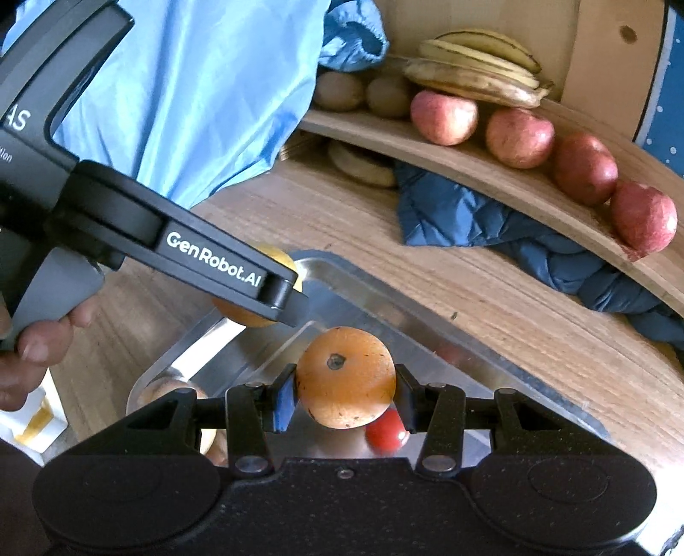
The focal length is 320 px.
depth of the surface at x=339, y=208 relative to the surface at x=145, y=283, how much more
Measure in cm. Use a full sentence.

The distance from the camera to the surface at x=339, y=208 exceeds that to the surface at x=145, y=283 by 6.1 centimeters.

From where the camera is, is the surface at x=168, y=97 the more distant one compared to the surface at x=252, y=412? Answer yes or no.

yes

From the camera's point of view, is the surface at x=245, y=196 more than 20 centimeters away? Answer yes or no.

yes

